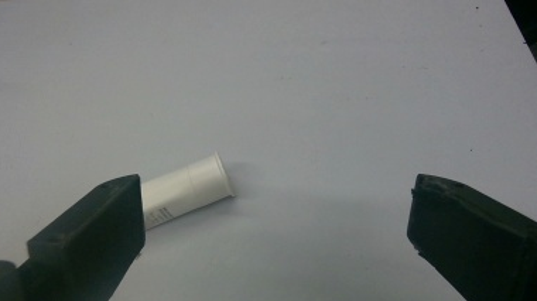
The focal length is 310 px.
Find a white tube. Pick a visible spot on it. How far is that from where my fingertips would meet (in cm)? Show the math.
Where the fingertips would meet: at (271, 187), depth ≈ 11.2 cm
White tube: at (194, 187), depth ≈ 16.1 cm
Ahead = object depth − fingertip depth = 16.1 − 11.2 = 4.9 cm
Right of the fingertips ≈ -3.6 cm
Down from the fingertips ≈ 0.3 cm
Straight-line distance = √(ahead² + right² + down²) = √(4.9² + (-3.6)² + 0.3²) = 6.1 cm
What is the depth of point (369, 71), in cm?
22.2
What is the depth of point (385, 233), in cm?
15.3
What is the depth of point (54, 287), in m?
0.061
